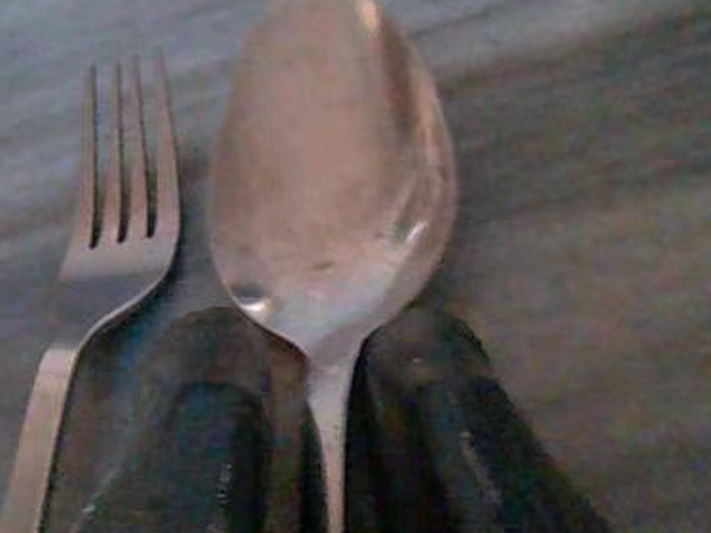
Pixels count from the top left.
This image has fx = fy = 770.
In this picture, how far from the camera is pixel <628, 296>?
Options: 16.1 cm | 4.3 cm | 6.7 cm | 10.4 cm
10.4 cm
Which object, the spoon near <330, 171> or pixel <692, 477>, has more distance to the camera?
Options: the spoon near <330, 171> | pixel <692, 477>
the spoon near <330, 171>
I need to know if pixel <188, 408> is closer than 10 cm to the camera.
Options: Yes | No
Yes
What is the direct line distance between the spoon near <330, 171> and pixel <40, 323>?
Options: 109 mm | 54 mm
54 mm
